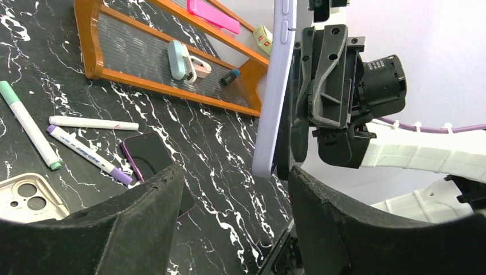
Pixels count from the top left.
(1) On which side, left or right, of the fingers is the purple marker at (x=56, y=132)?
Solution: left
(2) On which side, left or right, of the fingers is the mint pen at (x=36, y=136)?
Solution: left
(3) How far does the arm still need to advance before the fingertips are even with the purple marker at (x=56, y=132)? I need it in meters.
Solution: 0.122
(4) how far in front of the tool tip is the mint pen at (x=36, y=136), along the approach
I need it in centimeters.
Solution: 10.7
